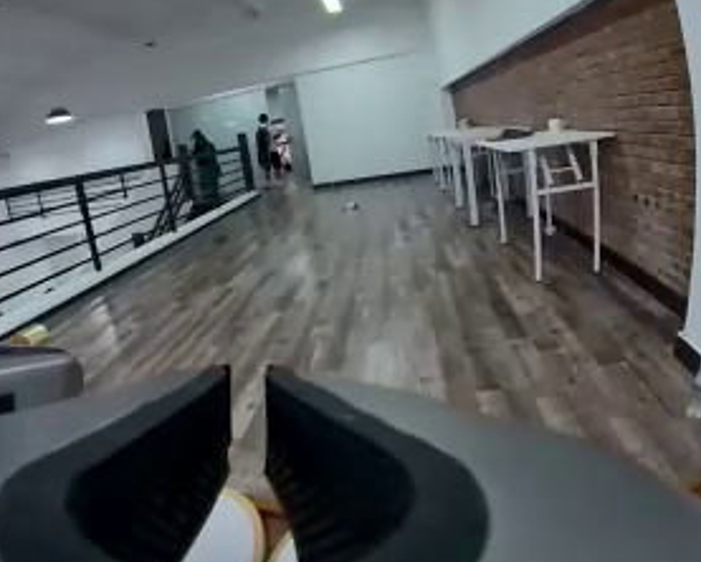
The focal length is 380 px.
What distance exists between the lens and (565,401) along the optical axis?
4.275ft

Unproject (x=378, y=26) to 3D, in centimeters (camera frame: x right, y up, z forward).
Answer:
(55.5, 348.2, 467.9)

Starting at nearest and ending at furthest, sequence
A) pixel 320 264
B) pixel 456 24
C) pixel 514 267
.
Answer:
pixel 514 267 → pixel 320 264 → pixel 456 24

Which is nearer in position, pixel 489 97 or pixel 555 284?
pixel 555 284

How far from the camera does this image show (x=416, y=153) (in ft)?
17.423

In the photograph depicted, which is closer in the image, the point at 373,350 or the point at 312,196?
the point at 373,350

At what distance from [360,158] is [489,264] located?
3.199m

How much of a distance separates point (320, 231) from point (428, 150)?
2422 mm

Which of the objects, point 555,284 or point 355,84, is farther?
point 355,84

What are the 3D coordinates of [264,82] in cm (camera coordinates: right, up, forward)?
(-108.4, 266.3, 460.1)

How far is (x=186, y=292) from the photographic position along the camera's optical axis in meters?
2.666

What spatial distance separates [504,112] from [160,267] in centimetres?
361.6

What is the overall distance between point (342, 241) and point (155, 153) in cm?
272.3

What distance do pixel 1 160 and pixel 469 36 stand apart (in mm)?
6098

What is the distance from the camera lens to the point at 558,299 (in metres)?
1.947

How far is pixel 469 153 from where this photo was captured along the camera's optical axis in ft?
10.116

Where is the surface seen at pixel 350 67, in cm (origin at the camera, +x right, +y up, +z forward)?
(11.2, 290.2, 478.9)

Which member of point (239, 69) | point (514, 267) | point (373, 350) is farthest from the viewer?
point (239, 69)

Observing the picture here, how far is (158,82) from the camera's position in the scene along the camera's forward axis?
13.740 ft

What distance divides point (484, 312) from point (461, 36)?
3.333 metres

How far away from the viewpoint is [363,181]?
538.5 centimetres

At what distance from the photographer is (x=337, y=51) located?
15.340 ft

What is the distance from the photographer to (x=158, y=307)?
244.7 centimetres
